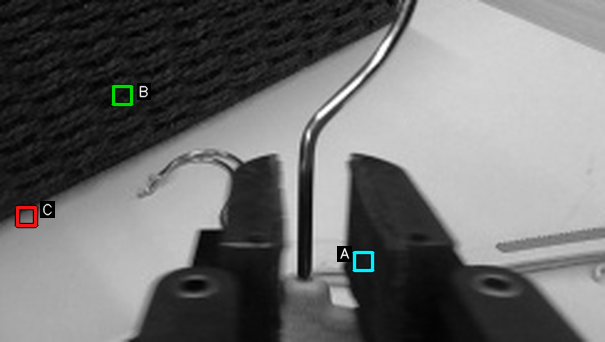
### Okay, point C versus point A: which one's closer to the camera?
Point A, by the look of it.

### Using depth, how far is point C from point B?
Just about 84 mm.

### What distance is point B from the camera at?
276 mm from the camera.

